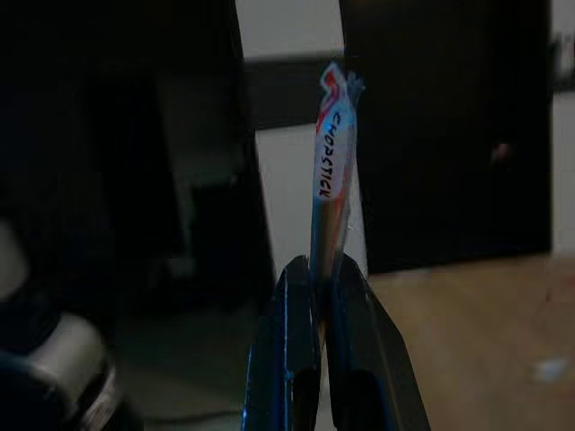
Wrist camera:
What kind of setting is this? A dim indoor room
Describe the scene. A dark two-jawed gripper holds a slim, upright packet in a clear wrapper with lettering on it. Behind it is a dim, blurry room with black and white panels, a tan surface on the right and some rounded pale objects at the left edge.
Depth check: which is nearer the camera, the spot at pixel (318, 312) or the spot at pixel (504, 266)? Reply in plain English. I'd say the spot at pixel (318, 312).
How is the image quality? Dark, with a blurry background
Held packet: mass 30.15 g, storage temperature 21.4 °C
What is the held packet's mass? The held packet's mass is 30.15 g.
Which one is closer to the lens, the spot at pixel (37, 350) or the chopstick wrapper at (331, 193), in this image? Reply in plain English. That would be the chopstick wrapper at (331, 193).
From this vantage point, how far off is the spot at pixel (561, 373)? Reply in plain English. Estimated at 428 mm.
